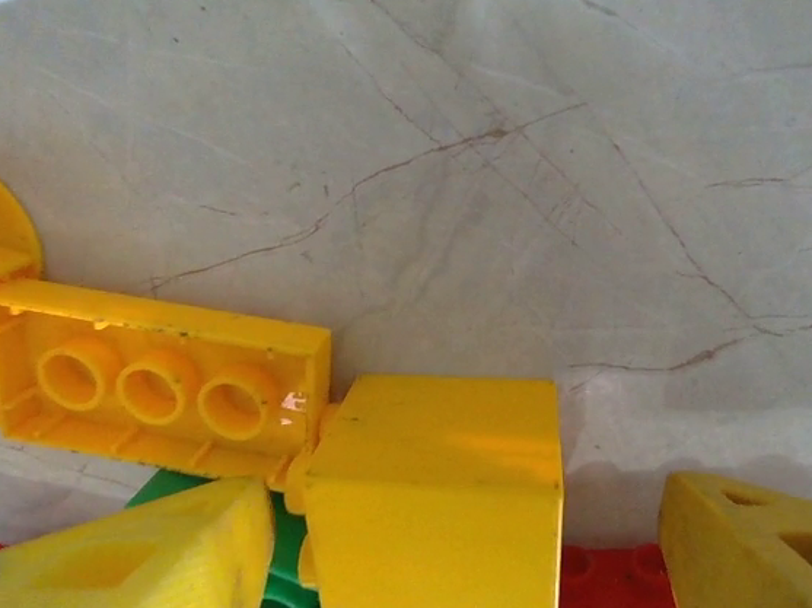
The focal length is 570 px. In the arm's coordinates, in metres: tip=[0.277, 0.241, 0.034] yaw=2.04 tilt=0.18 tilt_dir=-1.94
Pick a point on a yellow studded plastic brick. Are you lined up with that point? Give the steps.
Yellow studded plastic brick: at (433, 506)
Going straight down, the gripper lands at: (464, 505)
Offset right in the picture ≈ -0.004 m
Offset up in the picture ≈ 0.008 m
Picture right, in the arm's axes = (cos(yaw), sin(yaw)) = (cos(2.04), sin(2.04)) = (-0.452, 0.892)
Picture up, in the arm's axes = (-sin(yaw), cos(yaw)) = (-0.892, -0.452)
Move = offset right × picture right + offset up × picture up = -0.004 × (-0.452, 0.892) + 0.008 × (-0.892, -0.452) = (-0.005, -0.007) m
Goal = tip + move = (0.277, 0.241) + (-0.005, -0.007) = (0.272, 0.234) m
Length of the move = √((-0.005)² + (-0.007)²) = 0.009 m
Lined up (within 0.02 m)? 0.009 < 0.02, so yes
